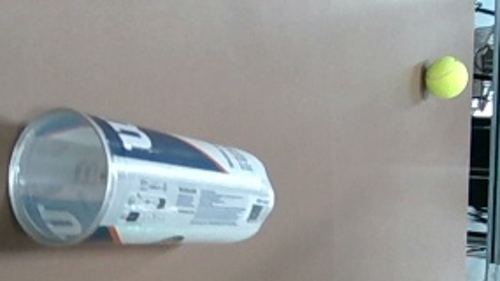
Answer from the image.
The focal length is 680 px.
Does the can at pixel x=106, y=202 measure wider than 0.1 m across? Yes or no? no
How far is the can at pixel x=106, y=202 from me, looking through this camera? Give it in meters. Answer in a sentence. The can at pixel x=106, y=202 appears at a camera distance of 0.385 m.
